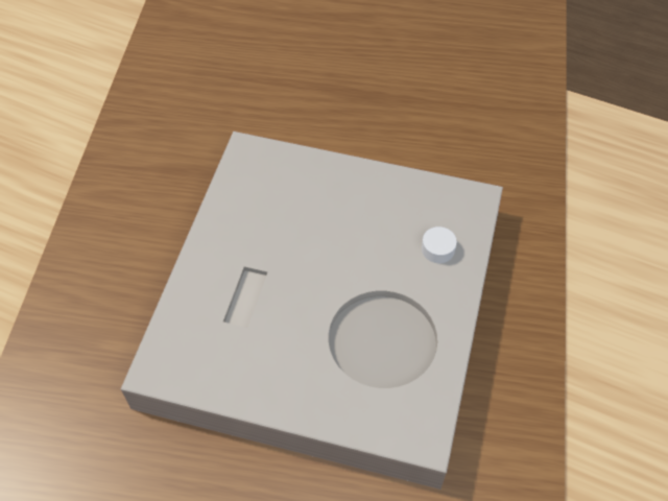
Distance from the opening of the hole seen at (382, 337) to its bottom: 6 millimetres
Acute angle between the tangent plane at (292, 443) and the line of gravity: 0 deg
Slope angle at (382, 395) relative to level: 0 deg
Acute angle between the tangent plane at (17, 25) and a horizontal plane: 0 deg
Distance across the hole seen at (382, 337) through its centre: 50 millimetres
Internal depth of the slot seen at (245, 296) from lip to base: 4 millimetres
